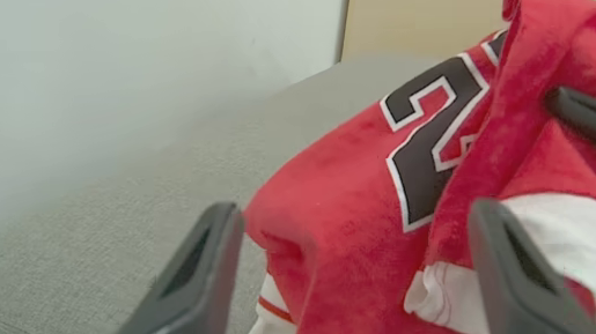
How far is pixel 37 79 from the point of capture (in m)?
0.77

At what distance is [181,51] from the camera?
1004mm

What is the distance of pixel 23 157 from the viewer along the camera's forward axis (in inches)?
30.83

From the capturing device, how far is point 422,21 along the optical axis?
1383 mm

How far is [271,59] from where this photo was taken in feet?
4.15

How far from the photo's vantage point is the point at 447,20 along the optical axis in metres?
1.34

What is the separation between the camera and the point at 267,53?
1.25 metres
